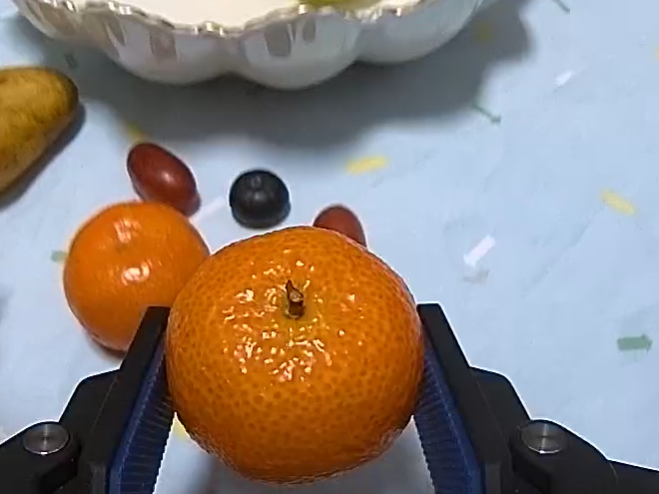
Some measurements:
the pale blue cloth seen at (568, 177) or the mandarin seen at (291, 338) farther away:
the pale blue cloth
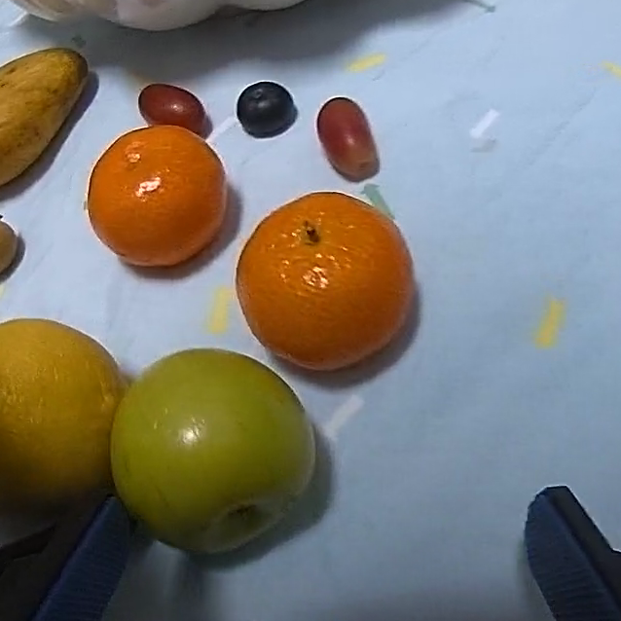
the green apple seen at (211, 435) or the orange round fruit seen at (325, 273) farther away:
the orange round fruit
